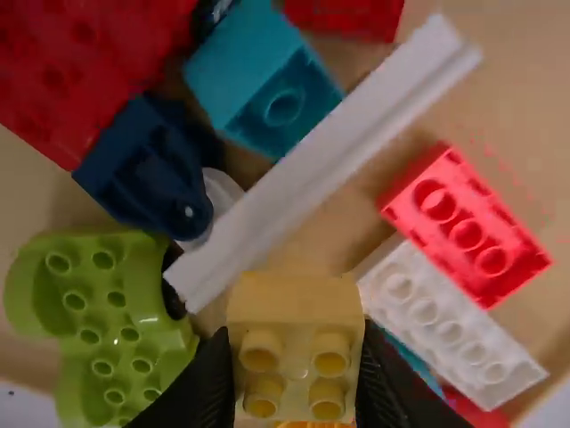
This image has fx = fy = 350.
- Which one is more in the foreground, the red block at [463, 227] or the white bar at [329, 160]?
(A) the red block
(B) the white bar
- (B)
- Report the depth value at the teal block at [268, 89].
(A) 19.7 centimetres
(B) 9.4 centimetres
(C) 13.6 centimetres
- (B)
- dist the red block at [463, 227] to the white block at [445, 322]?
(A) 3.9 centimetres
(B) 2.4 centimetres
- (A)
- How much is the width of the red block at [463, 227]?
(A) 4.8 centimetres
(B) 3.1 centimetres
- (B)
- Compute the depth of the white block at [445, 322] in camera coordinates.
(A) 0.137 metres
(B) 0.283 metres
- (A)
